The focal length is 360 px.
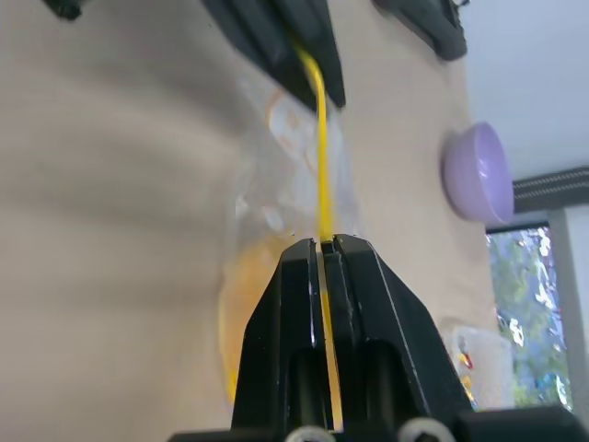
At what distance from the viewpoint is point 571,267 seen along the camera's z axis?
664 mm

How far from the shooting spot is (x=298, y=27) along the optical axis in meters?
0.109

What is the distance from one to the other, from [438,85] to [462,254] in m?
0.237

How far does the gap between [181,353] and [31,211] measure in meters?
0.098

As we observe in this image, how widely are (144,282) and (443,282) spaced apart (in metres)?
0.352

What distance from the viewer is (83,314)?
0.161 metres

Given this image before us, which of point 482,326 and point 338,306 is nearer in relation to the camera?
point 338,306

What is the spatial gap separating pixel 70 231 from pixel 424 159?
38.5 centimetres

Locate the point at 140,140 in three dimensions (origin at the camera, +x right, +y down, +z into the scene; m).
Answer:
(-0.079, -0.042, 0.190)

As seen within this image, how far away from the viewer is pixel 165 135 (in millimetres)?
200

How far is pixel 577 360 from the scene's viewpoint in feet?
1.962

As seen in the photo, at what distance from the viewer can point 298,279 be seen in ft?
0.240

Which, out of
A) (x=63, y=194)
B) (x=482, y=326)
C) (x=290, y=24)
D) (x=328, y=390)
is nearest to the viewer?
(x=328, y=390)

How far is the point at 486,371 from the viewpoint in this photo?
457 mm

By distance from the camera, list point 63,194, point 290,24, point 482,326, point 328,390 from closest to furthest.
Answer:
1. point 328,390
2. point 290,24
3. point 63,194
4. point 482,326

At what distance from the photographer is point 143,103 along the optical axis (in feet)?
0.635

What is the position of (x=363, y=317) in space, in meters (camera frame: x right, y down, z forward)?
(0.013, 0.017, 0.065)

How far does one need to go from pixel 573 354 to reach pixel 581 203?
0.889ft

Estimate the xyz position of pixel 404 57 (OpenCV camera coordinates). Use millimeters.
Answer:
(140, -198, 437)

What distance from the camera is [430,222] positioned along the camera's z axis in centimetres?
42.1

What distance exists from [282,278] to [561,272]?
2.605ft

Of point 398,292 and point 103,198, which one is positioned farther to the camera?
point 103,198

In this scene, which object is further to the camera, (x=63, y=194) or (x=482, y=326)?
(x=482, y=326)
